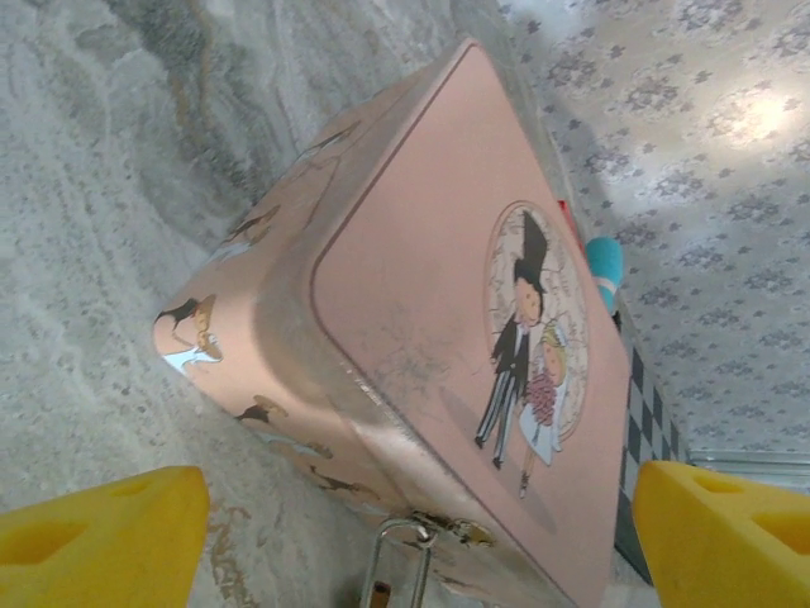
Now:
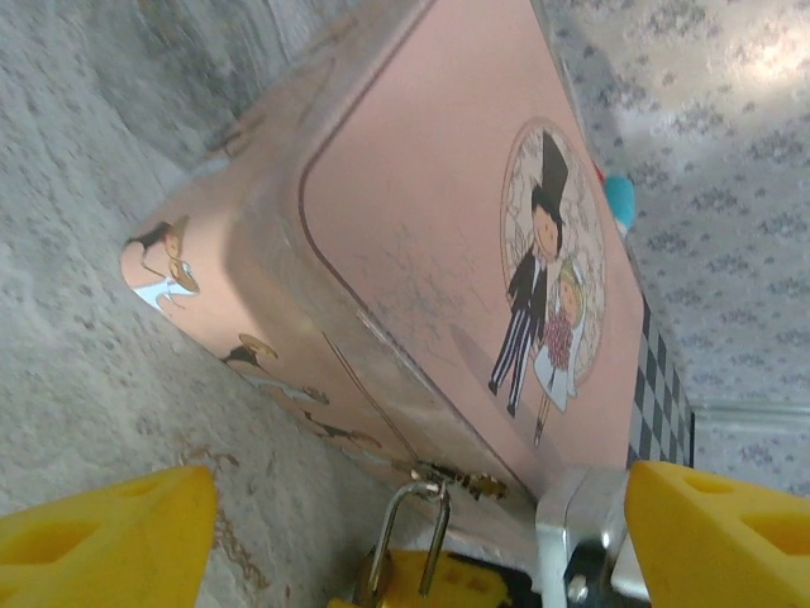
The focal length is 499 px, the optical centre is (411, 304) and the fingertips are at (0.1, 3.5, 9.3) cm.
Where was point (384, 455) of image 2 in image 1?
[382, 506]
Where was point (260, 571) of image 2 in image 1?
out of view
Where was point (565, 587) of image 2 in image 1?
out of view
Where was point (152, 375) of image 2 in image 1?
[177, 435]
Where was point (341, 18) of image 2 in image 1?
[346, 115]
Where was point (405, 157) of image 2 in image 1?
[402, 248]
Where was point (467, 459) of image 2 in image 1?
[457, 509]
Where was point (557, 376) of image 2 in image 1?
[542, 432]
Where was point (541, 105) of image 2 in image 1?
[520, 190]
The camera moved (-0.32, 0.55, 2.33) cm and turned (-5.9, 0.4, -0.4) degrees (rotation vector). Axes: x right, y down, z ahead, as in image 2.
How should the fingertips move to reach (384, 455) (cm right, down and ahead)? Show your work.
Same point in image 1: (382, 506)
Lens distortion: small
Without the rotation = (382, 506) rotated by (5.9, -0.4, 0.4) degrees = (378, 448)
Shift in y = 448 − 455 = -7 px, too small to triangulate
Estimated depth ≈ 19.8 cm
Right of the camera = (x − centre x) × depth / focal length = (384 − 411) × 19.8 / 499 = -1.1 cm
Down from the camera = (y − centre y) × depth / focal length = (455 − 304) × 19.8 / 499 = 6.0 cm
From the fingertips = (right, down, depth) − fingertips = (-1.1, 6.0, 19.8) − (0.1, 3.5, 9.3) = (-1.2, 2.5, 10.5) cm
Between the fingers? no
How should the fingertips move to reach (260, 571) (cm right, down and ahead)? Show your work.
Same point in image 1: out of view, so can't triangulate
Estimated depth ≈ 18.5 cm
Right of the camera = (x − centre x) × depth / focal length = (260 − 411) × 18.5 / 499 = -5.6 cm
Down from the camera = (y − centre y) × depth / focal length = (571 − 304) × 18.5 / 499 = 9.9 cm
From the fingertips = (right, down, depth) − fingertips = (-5.6, 9.9, 18.5) − (0.1, 3.5, 9.3) = (-5.7, 6.4, 9.2) cm
Between the fingers? no
